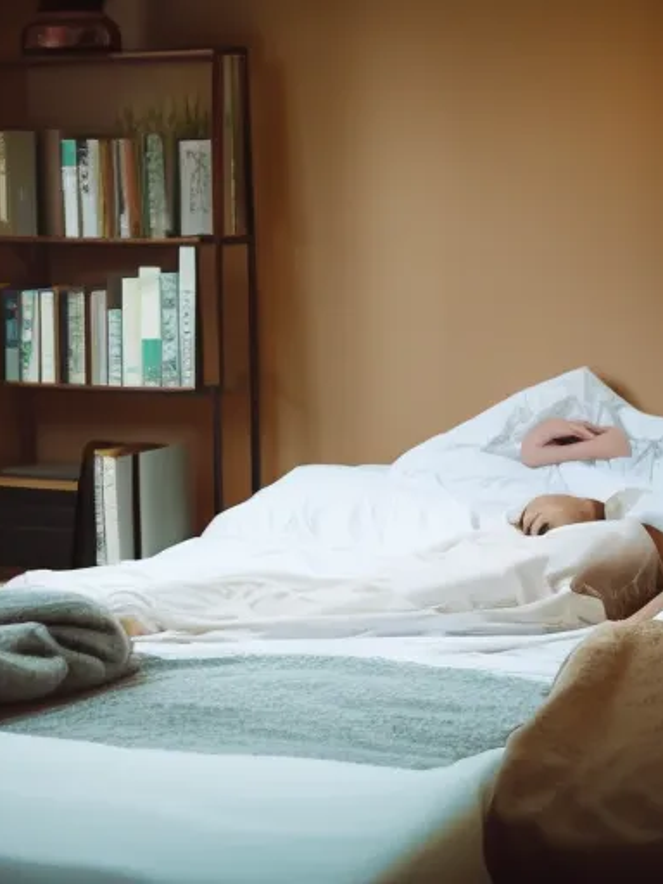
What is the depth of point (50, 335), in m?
4.113
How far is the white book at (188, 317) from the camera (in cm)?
394.1
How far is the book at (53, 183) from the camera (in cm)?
422.3
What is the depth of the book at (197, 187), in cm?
403.5
